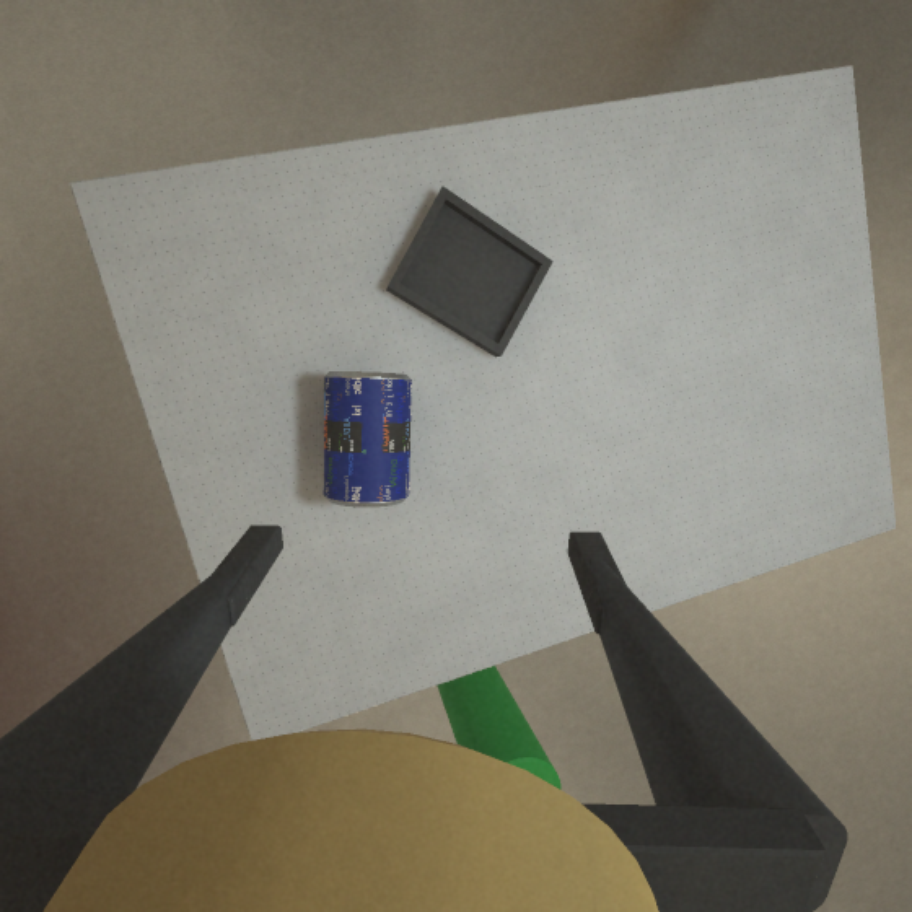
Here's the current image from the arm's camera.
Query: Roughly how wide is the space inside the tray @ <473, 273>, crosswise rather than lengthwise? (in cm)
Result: Approx. 8.4 cm
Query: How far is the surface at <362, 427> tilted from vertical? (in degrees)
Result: Approx. 80°
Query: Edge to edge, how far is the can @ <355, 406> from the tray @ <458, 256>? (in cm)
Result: Approx. 6.2 cm
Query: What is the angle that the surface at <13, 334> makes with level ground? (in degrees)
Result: Approx. 0°
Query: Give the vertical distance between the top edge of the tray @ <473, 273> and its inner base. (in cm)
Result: Approx. 1.1 cm
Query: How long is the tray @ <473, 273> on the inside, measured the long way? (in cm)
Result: Approx. 10.4 cm
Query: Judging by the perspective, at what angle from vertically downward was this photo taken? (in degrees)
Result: Approx. 14°
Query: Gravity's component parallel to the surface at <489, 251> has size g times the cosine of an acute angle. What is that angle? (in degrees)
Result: Approx. 90°
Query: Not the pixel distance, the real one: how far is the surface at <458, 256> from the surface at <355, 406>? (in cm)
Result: Approx. 17.8 cm
